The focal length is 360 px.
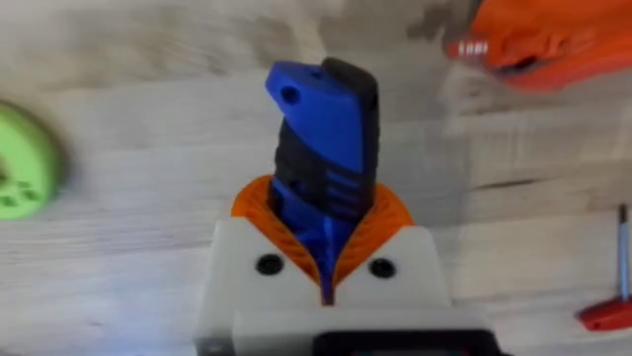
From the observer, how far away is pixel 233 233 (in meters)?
0.14

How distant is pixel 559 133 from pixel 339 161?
21.5 centimetres

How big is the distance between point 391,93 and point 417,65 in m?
0.03

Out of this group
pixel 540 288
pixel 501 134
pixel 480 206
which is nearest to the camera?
pixel 501 134

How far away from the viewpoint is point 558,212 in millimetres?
299

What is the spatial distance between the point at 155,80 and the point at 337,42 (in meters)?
0.13

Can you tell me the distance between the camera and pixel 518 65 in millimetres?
190

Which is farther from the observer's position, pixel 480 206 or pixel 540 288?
pixel 540 288

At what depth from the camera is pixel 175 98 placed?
0.25 meters

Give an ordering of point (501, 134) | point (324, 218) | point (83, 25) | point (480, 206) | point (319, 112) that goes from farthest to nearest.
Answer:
point (480, 206)
point (501, 134)
point (83, 25)
point (324, 218)
point (319, 112)

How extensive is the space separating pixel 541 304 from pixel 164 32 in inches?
15.39

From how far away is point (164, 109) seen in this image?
25.7cm

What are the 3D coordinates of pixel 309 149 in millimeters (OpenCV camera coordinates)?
(-4, -9, 143)

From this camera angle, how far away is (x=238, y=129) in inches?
10.42

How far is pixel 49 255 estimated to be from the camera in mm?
309

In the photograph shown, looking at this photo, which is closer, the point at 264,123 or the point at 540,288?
the point at 264,123

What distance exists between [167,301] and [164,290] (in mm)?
13

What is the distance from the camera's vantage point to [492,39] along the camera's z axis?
0.19m

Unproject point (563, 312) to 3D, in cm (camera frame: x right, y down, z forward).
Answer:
(23.2, 13.4, 34.4)

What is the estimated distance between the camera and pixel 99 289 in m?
0.32

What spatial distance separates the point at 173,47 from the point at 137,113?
0.06 m

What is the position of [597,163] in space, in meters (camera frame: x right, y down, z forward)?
(0.216, -0.007, 0.281)
